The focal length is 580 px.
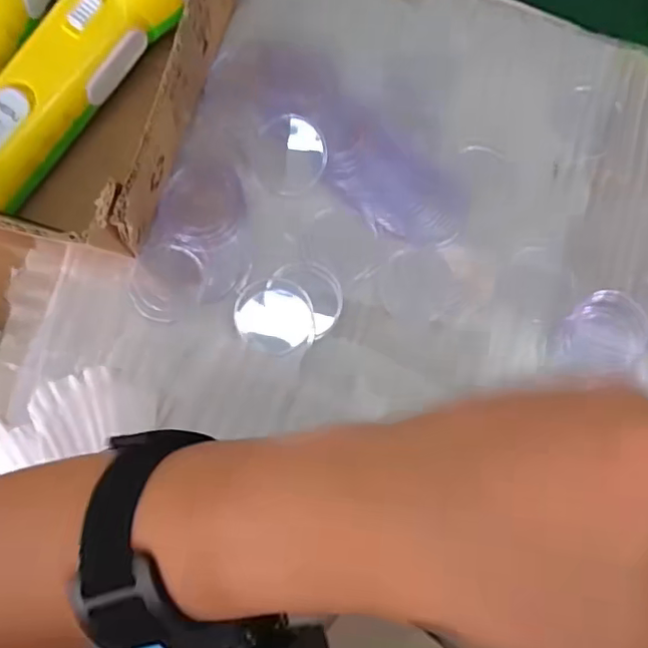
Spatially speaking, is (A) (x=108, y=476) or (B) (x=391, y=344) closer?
(A) (x=108, y=476)

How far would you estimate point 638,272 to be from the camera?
1.116ft

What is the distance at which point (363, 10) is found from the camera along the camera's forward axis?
0.350 metres

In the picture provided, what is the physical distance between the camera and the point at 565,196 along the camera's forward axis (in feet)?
1.132

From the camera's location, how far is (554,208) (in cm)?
34.4

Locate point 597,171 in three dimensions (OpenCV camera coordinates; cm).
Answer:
(16.5, -9.1, 34.5)

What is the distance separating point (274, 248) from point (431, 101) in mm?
127

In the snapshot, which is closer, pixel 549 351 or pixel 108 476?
pixel 108 476

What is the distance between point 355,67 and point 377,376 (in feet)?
0.594

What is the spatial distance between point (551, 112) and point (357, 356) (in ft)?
0.617

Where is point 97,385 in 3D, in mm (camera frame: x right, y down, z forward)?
(-118, 34, 308)

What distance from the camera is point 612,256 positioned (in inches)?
13.43

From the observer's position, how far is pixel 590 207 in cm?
34.4

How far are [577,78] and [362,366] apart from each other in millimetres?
218

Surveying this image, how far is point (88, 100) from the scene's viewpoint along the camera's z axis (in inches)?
12.58

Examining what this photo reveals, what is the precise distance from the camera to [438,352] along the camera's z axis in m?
0.328

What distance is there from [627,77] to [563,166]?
71 millimetres

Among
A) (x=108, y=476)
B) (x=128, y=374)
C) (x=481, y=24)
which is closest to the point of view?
(x=108, y=476)

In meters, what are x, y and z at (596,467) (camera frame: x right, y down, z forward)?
(0.065, 0.034, 0.132)

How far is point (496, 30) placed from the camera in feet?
1.166

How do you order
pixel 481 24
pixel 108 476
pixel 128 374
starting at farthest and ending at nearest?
1. pixel 481 24
2. pixel 128 374
3. pixel 108 476

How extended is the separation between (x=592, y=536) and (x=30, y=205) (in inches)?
12.80
